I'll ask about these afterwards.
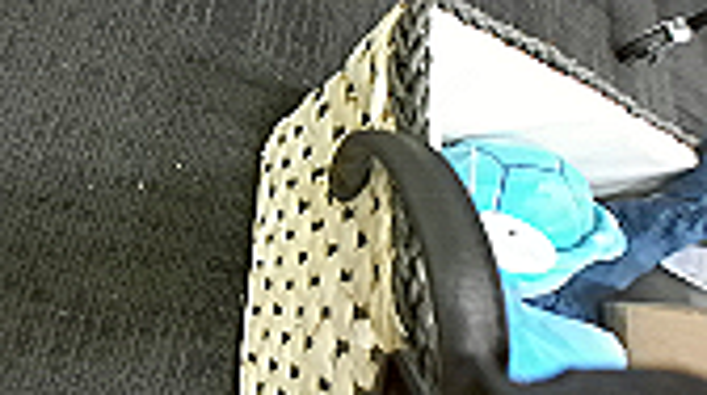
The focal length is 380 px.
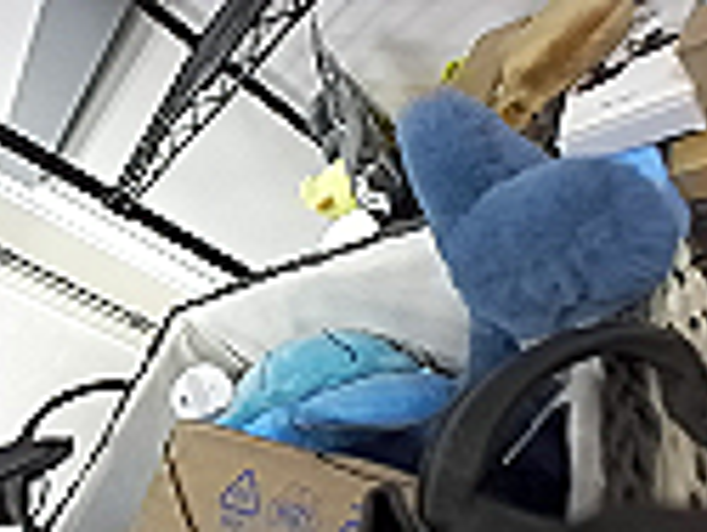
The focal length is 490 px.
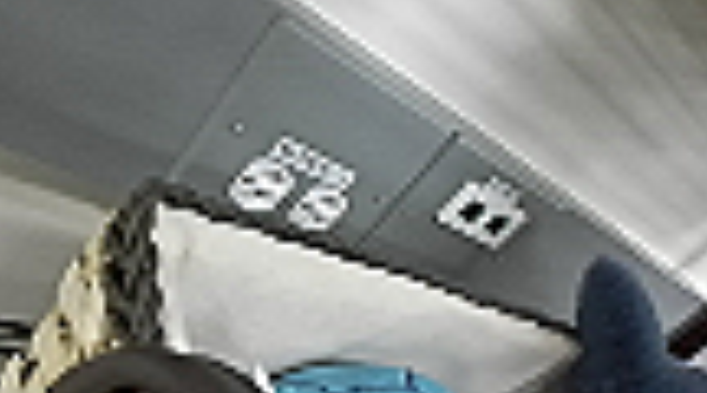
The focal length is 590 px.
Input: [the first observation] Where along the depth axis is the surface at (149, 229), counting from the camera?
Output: 25.7 cm
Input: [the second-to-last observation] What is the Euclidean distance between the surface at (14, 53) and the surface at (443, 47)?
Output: 79.4 cm
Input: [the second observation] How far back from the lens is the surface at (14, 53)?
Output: 90.1 cm
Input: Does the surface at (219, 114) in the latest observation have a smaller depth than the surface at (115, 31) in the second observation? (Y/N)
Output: Y
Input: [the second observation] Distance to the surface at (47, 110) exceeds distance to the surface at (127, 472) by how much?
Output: 64.1 cm
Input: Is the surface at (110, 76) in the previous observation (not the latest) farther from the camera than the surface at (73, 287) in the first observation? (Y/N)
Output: Y
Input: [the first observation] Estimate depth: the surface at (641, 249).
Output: 31.7 cm
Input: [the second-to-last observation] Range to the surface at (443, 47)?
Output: 72.8 cm
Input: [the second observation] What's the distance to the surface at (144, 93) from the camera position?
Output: 92.3 cm
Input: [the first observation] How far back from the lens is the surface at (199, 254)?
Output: 26.9 cm
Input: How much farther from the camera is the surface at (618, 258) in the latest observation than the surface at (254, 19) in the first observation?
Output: 15.1 cm
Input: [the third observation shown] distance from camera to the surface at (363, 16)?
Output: 33.0 cm
